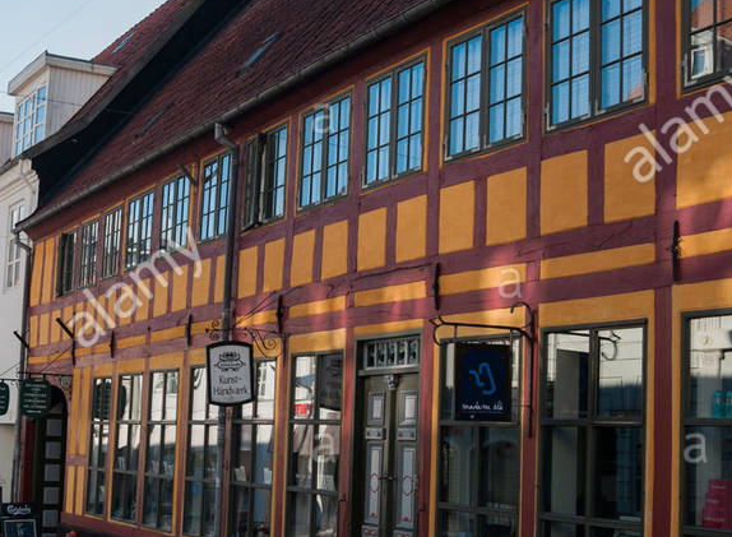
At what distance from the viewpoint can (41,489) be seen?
71.1ft

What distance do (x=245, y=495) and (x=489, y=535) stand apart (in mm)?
5073

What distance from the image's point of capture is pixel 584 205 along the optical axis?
389 inches

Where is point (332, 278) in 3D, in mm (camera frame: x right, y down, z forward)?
(-371, 116, 13331)

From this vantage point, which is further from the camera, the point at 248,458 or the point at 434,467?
the point at 248,458

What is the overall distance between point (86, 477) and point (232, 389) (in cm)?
765

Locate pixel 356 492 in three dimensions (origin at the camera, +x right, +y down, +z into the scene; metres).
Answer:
(-0.10, 2.30, 12.49)

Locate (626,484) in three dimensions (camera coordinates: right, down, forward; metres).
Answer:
(1.92, 1.60, 9.10)

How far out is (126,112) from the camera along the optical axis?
23682mm

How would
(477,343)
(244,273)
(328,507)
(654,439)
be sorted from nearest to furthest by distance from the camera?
(654,439) → (477,343) → (328,507) → (244,273)

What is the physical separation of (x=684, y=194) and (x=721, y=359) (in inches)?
49.7

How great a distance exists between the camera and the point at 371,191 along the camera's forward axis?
12.8 m

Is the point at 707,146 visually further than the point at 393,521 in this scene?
No

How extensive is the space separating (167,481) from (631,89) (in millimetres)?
9929

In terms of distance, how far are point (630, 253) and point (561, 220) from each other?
34.4 inches

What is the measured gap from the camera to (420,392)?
456 inches

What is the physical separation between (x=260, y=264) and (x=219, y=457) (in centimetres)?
251

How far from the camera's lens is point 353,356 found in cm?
1275

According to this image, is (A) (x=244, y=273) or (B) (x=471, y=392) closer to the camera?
(B) (x=471, y=392)

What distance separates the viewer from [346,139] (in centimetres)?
1352

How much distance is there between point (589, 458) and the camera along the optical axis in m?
9.43

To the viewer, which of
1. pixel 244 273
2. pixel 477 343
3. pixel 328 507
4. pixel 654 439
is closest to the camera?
pixel 654 439

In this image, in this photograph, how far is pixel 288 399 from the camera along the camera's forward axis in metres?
14.0
